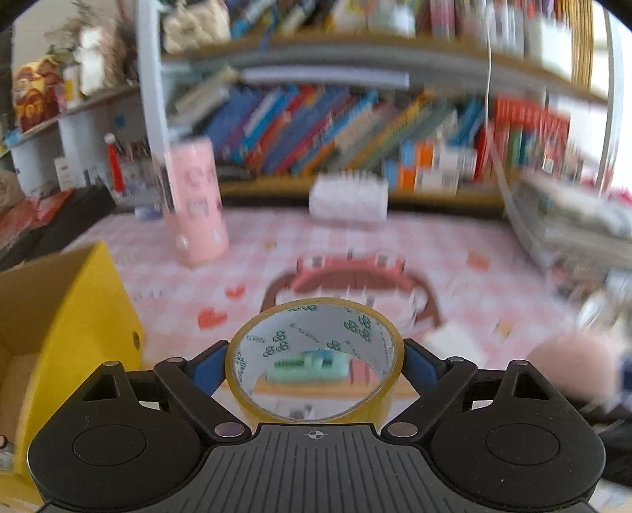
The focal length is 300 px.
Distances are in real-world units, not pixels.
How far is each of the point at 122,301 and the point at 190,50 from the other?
1.503ft

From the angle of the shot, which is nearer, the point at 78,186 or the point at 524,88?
the point at 524,88

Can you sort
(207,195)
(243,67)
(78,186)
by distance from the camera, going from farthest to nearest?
(78,186) > (243,67) > (207,195)

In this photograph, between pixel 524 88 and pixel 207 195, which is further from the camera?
pixel 524 88

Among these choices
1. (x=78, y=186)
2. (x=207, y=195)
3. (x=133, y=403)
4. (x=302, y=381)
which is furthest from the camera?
(x=78, y=186)

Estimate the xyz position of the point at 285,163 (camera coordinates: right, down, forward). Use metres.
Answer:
(-0.066, -0.223, 0.574)

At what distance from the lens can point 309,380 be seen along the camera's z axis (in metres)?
0.235

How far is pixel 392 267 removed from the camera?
37.3cm

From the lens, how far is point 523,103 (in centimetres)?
43.3

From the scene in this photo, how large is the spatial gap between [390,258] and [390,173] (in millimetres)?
202

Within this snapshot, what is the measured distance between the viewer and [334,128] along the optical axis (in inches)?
20.63

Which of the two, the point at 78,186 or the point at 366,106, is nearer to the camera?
the point at 366,106

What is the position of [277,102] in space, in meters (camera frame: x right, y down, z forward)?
(-0.079, -0.332, 0.503)

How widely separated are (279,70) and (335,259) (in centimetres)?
36.7

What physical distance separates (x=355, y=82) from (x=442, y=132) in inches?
7.58

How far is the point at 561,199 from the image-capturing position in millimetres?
283

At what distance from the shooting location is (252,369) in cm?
14.5

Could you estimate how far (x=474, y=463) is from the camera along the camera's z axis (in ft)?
0.142

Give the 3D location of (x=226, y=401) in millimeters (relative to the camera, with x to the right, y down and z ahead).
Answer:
(-76, 107, 220)

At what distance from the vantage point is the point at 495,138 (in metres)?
0.511

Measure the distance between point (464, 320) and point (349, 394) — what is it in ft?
0.506

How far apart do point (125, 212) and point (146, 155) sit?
0.626ft

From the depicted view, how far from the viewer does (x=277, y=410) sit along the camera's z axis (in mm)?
215
